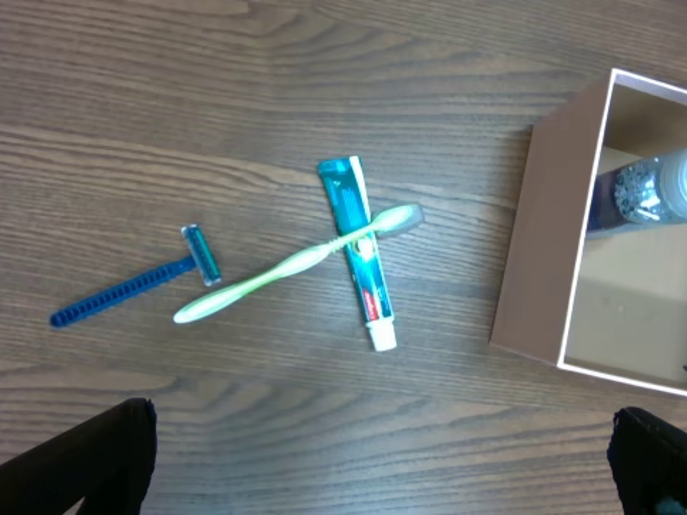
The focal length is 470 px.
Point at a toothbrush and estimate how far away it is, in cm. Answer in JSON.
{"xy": [400, 219], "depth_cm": 33.9}
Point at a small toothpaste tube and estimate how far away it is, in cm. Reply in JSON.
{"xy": [338, 170], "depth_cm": 34.9}
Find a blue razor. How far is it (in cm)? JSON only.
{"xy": [93, 305], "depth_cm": 31.4}
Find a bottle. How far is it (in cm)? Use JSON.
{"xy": [679, 186], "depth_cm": 25.6}
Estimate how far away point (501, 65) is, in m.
0.383
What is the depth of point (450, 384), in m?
0.359
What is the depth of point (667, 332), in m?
0.391
